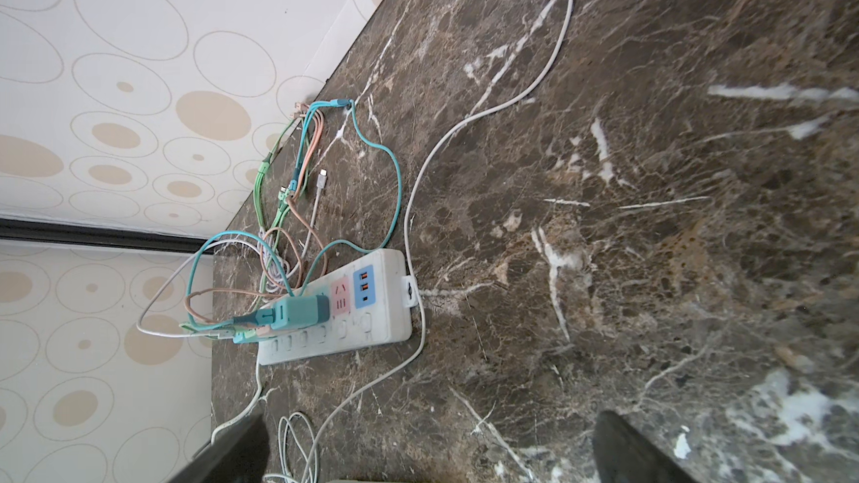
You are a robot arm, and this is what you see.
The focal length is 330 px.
The white power strip @ column 370, row 291 sits 0.21 m from the gripper's fingertips.
